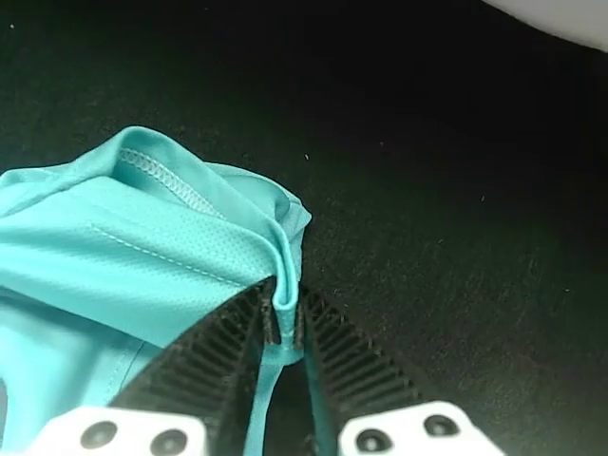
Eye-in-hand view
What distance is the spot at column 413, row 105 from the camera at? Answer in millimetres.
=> ~214 mm
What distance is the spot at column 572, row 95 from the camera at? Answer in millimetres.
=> ~230 mm
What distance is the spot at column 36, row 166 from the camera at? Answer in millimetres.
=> ~182 mm
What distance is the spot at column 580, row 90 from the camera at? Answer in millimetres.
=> ~231 mm
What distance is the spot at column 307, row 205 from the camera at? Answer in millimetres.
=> ~196 mm
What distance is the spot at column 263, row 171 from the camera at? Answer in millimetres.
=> ~196 mm
